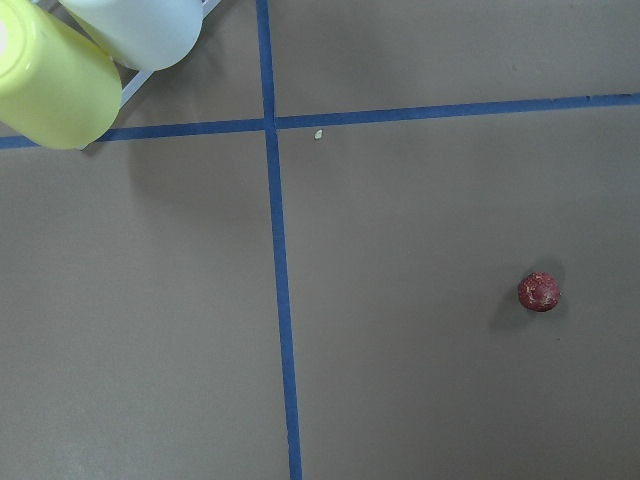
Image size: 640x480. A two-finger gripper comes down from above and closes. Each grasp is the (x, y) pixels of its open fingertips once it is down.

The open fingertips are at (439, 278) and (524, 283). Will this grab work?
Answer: No

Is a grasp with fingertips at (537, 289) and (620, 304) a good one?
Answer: No

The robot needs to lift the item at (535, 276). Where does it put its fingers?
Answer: [[526, 322], [538, 260]]

